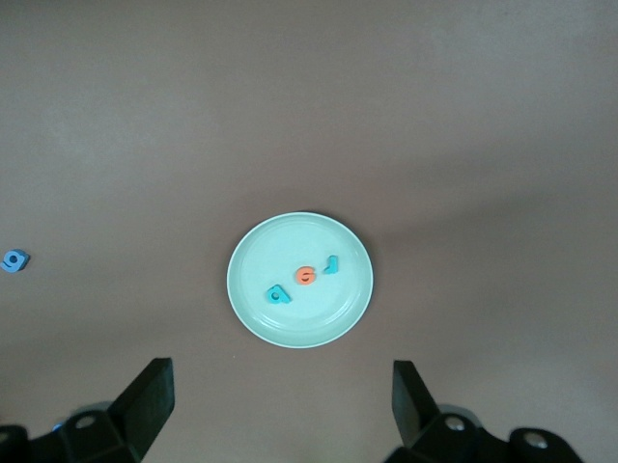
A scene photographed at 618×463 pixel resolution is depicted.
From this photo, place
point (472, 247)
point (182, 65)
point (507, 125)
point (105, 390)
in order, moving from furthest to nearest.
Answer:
point (105, 390), point (472, 247), point (507, 125), point (182, 65)

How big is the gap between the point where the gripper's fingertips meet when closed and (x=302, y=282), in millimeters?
361

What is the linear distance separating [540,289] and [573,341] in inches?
4.41

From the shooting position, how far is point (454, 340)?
22.36 inches

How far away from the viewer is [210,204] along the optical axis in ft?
1.642

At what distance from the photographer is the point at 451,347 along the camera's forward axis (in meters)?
0.571

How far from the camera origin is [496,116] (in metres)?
0.484

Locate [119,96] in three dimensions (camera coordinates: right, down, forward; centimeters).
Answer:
(-23.9, -17.0, 46.1)

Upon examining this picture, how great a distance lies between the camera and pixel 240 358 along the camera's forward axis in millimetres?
563

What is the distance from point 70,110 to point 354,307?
17.82 inches

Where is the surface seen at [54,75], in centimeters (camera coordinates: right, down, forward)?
(-31.4, -19.3, 45.2)

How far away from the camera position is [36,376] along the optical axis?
1.827 ft

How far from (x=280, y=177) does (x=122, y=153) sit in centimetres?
20.6

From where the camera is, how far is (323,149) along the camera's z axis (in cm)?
48.7

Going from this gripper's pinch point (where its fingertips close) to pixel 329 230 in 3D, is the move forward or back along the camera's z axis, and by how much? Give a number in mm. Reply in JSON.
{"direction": "forward", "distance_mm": 346}

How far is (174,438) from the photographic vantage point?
0.596 meters

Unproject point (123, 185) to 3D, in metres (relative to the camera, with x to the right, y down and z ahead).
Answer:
(-0.248, -0.062, 0.490)

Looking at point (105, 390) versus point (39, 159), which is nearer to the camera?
point (39, 159)

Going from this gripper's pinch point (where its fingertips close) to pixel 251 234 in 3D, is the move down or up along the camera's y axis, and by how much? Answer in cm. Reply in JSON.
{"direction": "up", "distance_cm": 5.7}

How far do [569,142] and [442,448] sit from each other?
0.539m

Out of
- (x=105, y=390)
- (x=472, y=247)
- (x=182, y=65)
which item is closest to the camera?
(x=182, y=65)

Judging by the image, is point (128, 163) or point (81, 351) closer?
point (128, 163)

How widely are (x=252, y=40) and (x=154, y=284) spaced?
1.149ft

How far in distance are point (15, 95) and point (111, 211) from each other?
0.176 m

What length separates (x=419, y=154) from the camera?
49.4 cm

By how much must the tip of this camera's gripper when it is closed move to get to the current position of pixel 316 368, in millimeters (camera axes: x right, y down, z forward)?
(18, 149, 408)
